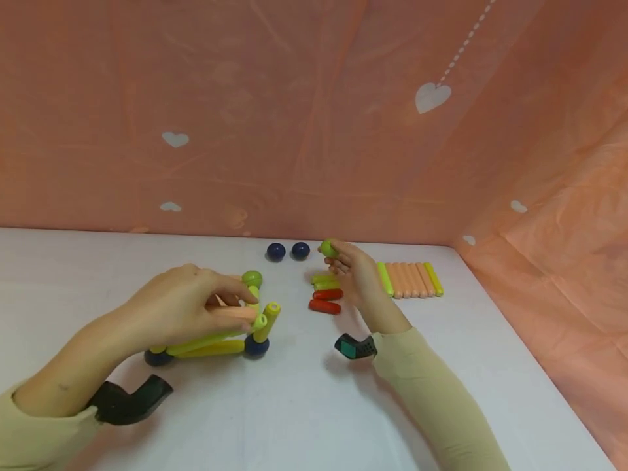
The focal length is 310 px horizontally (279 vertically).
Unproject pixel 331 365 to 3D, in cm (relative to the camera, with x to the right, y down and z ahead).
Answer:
(2.5, 20.7, 44.4)

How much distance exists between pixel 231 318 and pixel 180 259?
268 mm

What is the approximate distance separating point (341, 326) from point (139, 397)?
12.13 inches

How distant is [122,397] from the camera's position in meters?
0.253

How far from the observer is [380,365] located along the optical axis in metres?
0.386

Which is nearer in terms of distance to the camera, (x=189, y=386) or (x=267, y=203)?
(x=189, y=386)

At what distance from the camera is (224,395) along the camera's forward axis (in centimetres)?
38.1

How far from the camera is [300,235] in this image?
624 mm

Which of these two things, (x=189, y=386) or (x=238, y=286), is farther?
(x=189, y=386)

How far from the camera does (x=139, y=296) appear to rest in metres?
0.250

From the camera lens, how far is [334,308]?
51.2cm

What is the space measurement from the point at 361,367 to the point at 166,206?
410mm

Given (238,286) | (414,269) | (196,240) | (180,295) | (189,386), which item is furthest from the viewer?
(414,269)

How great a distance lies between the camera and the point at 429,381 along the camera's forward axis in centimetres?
36.1

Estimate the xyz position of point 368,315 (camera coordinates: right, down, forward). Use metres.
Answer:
(0.075, 0.123, 0.426)

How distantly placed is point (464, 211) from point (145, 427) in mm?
655

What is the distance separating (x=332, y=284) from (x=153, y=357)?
0.281 m

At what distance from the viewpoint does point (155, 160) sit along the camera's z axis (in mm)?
426

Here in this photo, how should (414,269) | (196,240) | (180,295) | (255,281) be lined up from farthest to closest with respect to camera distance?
(414,269) > (196,240) > (255,281) > (180,295)

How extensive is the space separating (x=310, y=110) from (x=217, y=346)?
0.352 metres

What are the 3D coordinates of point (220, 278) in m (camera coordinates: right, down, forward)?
(-0.087, 0.044, 0.288)

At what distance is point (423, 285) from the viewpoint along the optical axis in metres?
0.592
